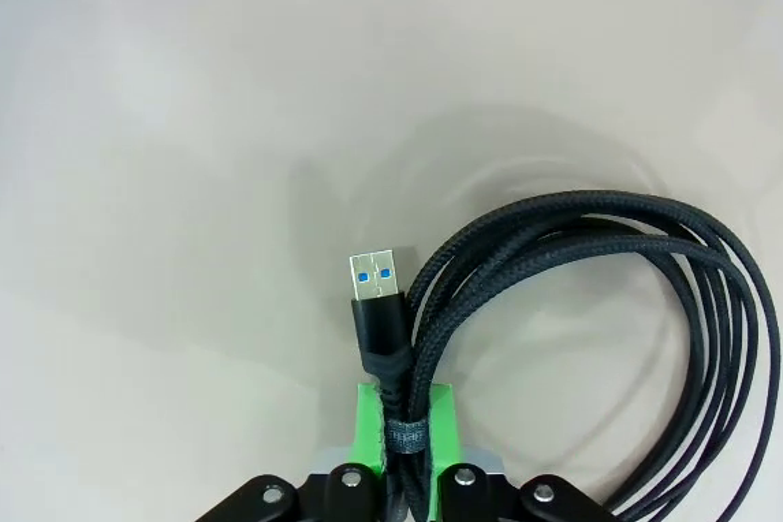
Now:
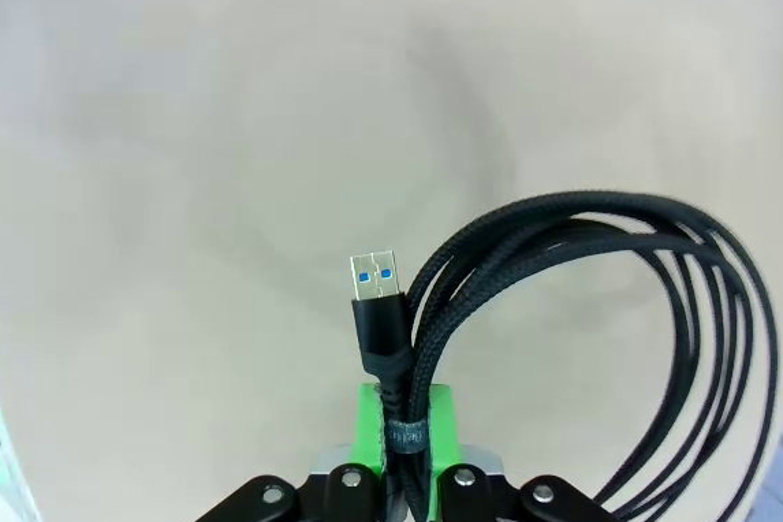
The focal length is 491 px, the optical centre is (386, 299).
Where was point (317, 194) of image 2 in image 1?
out of view
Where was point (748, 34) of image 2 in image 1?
out of view
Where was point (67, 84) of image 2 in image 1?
out of view
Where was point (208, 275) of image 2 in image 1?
[0, 100]
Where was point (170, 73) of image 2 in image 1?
out of view
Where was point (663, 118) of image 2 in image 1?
out of view
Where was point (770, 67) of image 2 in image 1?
out of view
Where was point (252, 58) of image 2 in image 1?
out of view
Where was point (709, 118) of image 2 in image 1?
out of view
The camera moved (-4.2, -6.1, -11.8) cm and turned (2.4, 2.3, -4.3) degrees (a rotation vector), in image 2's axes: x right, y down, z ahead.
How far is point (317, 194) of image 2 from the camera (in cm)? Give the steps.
Same point in image 1: out of view, so can't triangulate
Depth ≈ 22.9 cm
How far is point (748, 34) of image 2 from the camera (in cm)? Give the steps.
Same point in image 1: out of view, so can't triangulate
Depth ≈ 21.2 cm
